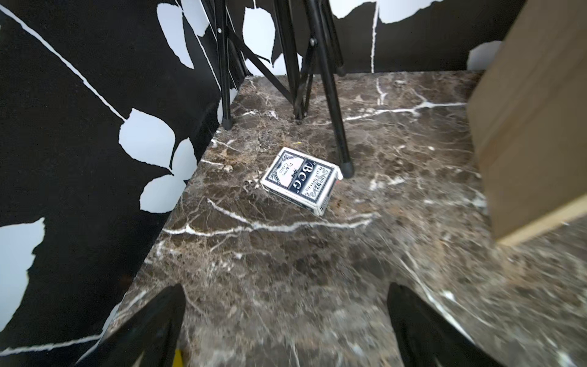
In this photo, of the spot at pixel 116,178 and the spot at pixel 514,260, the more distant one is the spot at pixel 116,178.
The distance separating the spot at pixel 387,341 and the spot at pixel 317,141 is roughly 24.3 centimeters.
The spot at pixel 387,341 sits 18.5 centimeters from the camera.
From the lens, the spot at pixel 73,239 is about 23.6 centimeters away.
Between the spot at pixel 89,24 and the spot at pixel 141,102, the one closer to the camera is the spot at pixel 89,24.
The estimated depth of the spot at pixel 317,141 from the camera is 32.8 centimeters.
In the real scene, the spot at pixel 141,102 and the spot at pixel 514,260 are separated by 47.4 centimeters, point to point.
